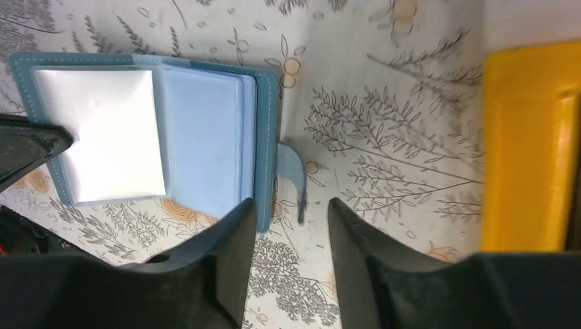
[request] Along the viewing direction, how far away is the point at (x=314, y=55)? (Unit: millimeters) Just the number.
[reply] 156
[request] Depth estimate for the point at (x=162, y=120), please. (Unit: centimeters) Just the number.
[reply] 19.3
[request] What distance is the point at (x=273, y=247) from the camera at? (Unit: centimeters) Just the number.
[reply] 21.0
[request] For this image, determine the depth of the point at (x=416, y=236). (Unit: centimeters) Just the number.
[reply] 16.9
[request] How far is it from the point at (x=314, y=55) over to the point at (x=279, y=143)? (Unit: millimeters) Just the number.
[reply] 54
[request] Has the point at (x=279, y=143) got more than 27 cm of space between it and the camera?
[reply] No
